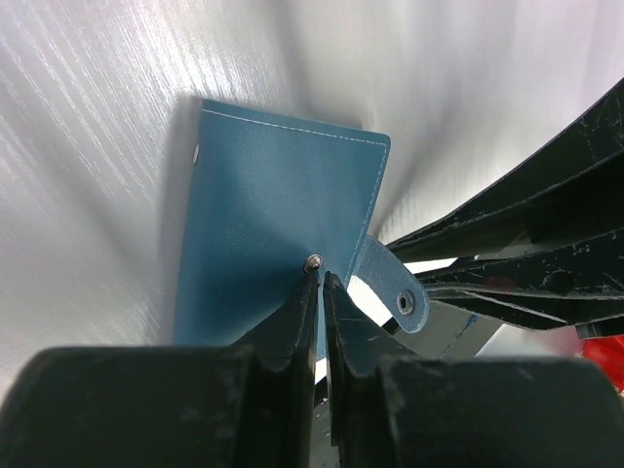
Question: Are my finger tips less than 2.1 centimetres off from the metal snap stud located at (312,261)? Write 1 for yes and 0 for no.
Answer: 1

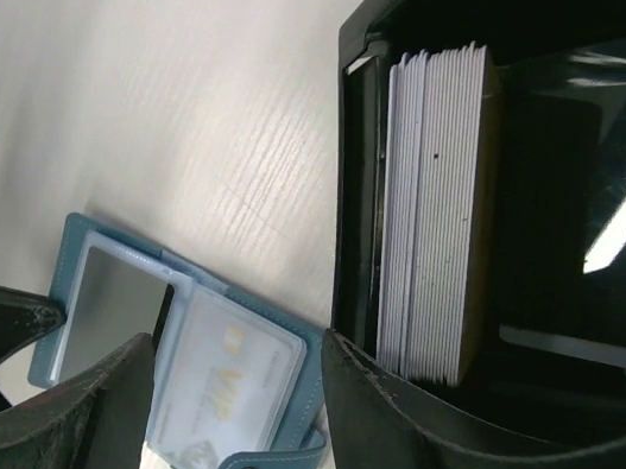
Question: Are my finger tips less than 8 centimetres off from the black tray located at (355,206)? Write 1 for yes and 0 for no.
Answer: 1

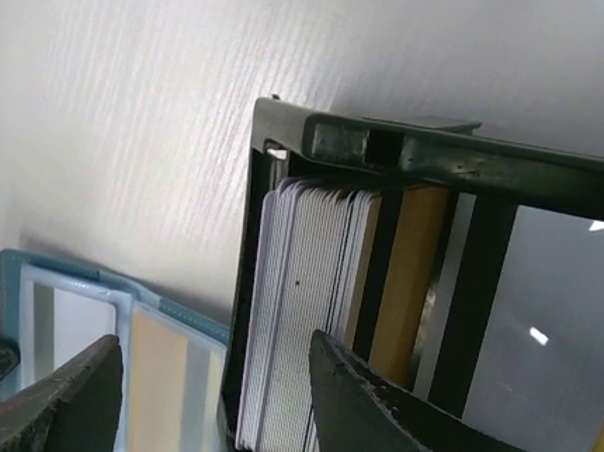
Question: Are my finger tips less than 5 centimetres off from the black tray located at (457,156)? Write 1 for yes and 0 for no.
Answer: 0

